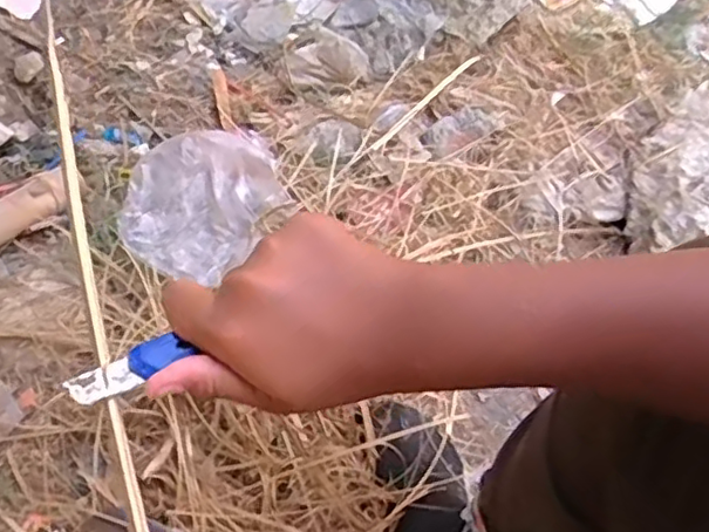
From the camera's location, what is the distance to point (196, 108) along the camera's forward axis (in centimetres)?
99.2

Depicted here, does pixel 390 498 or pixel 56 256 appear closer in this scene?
pixel 390 498

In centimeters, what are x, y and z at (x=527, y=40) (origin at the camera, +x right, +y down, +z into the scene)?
(27.7, -36.4, 114.6)

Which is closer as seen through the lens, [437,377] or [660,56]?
[437,377]

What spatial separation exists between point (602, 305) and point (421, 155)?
675 millimetres

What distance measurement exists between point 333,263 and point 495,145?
723 millimetres

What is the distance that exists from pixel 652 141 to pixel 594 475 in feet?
2.331

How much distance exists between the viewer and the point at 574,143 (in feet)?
3.288

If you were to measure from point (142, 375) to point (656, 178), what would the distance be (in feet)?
2.681

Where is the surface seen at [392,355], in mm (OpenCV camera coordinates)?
(17, 41, 330)

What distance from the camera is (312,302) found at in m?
0.328

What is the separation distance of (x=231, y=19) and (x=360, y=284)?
863 millimetres

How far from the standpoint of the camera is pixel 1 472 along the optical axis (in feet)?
2.272

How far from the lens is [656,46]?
3.855ft

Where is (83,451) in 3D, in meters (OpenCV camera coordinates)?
(-0.281, 0.192, 0.717)

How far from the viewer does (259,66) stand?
3.431ft

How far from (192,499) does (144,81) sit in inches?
23.69

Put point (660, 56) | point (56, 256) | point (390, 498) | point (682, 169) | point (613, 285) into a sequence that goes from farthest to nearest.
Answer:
point (660, 56) > point (682, 169) > point (56, 256) > point (390, 498) > point (613, 285)

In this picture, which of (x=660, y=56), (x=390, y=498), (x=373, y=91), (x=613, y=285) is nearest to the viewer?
(x=613, y=285)

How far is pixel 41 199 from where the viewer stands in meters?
0.827

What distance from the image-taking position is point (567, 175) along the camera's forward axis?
0.990m

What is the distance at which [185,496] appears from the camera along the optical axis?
0.682 metres
